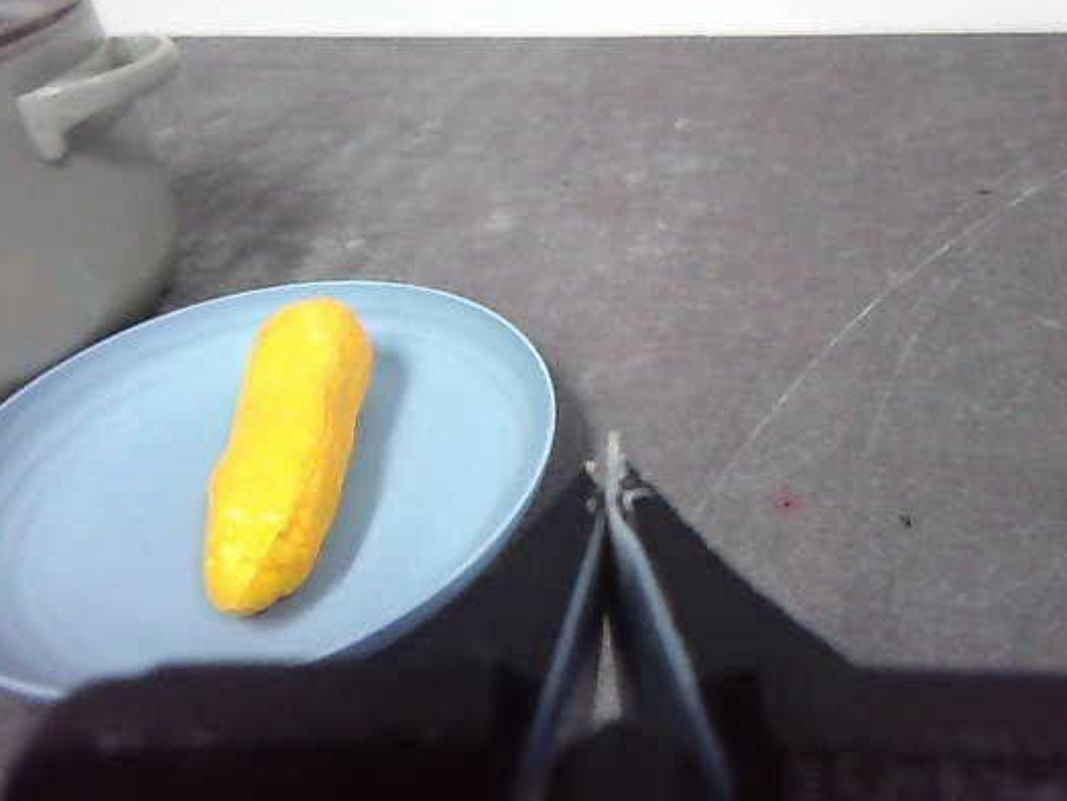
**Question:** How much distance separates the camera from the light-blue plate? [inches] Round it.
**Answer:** 12 inches

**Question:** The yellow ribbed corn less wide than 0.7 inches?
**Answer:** no

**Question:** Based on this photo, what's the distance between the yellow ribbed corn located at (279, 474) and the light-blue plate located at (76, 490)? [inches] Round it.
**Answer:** 4 inches

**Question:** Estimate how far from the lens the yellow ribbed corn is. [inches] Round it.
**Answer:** 11 inches

